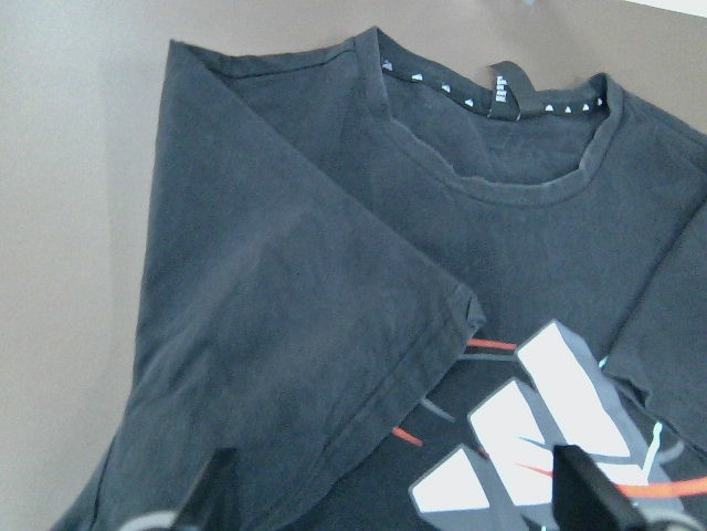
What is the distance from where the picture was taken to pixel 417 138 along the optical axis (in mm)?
339

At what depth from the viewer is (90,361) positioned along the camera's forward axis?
0.791ft

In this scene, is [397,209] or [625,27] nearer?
[397,209]

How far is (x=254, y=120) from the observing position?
313 millimetres

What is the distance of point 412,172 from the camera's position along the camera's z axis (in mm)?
332

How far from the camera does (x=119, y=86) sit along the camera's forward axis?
11.98 inches

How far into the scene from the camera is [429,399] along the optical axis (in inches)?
11.10

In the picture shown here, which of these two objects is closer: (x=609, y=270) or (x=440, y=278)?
(x=440, y=278)

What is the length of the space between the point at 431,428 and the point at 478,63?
0.279 meters

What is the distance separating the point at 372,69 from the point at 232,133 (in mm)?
108

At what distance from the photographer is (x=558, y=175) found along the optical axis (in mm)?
370

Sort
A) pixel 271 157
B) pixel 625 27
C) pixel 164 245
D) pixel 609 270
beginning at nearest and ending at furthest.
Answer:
pixel 164 245
pixel 271 157
pixel 609 270
pixel 625 27

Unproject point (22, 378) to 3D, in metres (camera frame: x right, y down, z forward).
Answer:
(-0.149, 0.050, 0.230)

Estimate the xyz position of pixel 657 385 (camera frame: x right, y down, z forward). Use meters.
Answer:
(0.192, 0.074, 0.324)

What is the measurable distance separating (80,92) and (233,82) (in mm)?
88

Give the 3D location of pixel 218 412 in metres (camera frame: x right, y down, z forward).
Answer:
(-0.064, 0.068, 0.243)

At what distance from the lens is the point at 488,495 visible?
268 mm

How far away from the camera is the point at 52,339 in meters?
0.241

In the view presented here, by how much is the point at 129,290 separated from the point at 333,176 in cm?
13.5

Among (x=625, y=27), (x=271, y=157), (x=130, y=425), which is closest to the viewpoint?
(x=130, y=425)

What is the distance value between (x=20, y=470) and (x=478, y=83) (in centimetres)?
36.8

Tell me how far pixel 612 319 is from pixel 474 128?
0.520 feet

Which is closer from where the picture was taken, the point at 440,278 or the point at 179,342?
the point at 179,342
